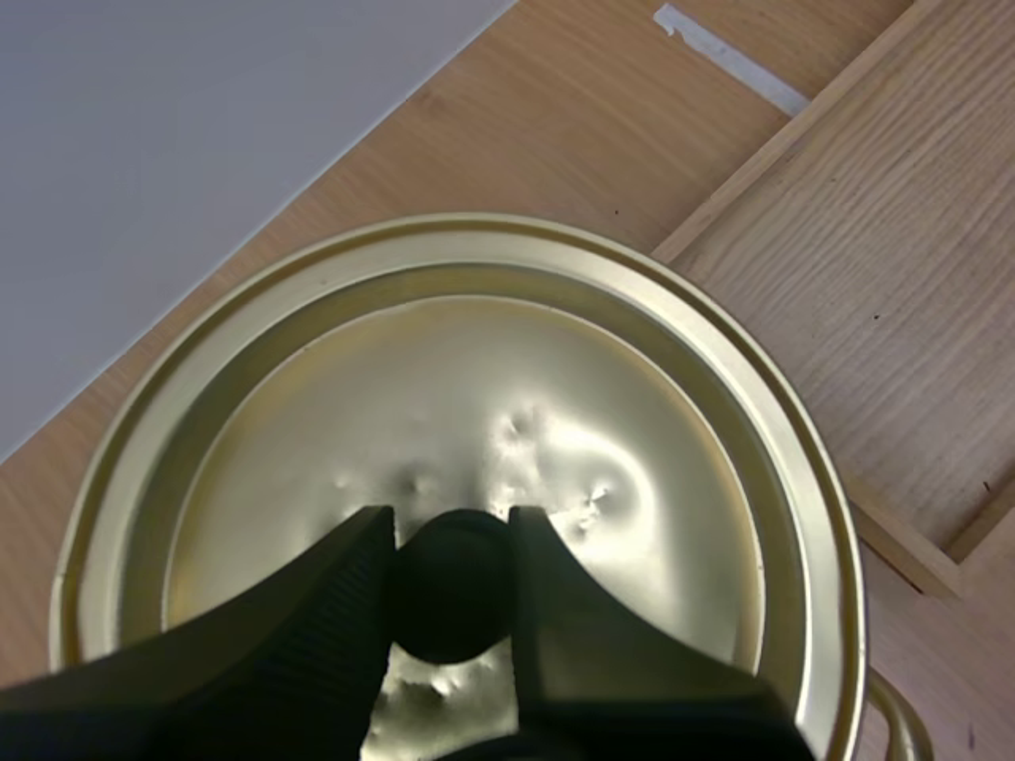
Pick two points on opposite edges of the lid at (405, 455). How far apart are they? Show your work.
Actual span: about 15.8 cm
Opposite edges: (116, 421), (846, 508)
Apparent span = sqrt((846 - 116)^2 + (508 - 421)^2) = 735 px
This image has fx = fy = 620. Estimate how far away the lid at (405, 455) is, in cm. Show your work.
Depth = focal length * actual span / apparent span = 620 * 15.8 / 735 = 13.3 cm
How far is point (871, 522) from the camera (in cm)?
21.4
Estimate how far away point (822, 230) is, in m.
0.253
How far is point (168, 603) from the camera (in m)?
0.138
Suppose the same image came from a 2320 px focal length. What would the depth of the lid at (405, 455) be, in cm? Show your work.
Depth = focal length * actual span / apparent span = 2320 * 15.8 / 735 = 49.9 cm
